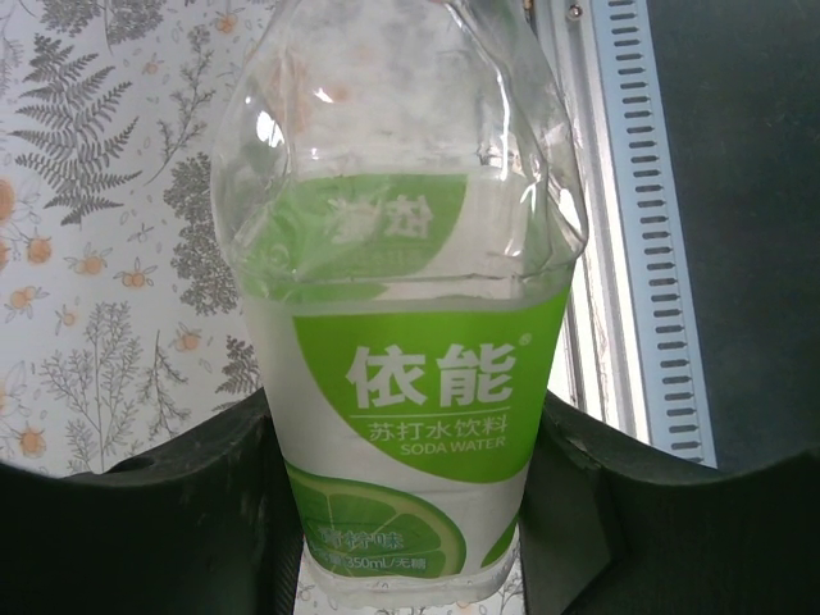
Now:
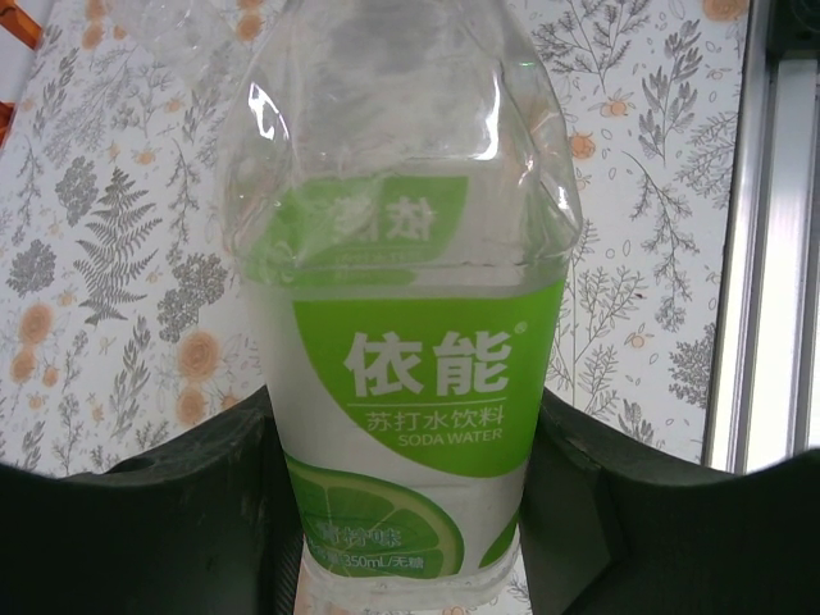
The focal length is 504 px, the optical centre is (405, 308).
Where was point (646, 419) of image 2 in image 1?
hidden
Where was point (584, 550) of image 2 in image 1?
on the gripper
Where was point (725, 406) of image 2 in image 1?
hidden
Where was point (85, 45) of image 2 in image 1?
out of view
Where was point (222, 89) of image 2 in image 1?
out of view
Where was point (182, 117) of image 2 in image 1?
out of view
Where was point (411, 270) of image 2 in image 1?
moved
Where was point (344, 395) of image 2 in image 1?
moved
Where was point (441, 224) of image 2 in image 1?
moved
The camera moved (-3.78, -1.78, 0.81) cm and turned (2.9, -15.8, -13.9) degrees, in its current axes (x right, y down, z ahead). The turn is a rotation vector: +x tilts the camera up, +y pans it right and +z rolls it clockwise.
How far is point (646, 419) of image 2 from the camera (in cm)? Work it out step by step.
Match in image 1: hidden, so can't triangulate
Depth by eye ≈ 31.7 cm
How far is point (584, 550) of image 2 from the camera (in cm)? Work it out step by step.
Match in image 1: it moves with the camera, so can't triangulate
Depth by eye ≈ 7.2 cm
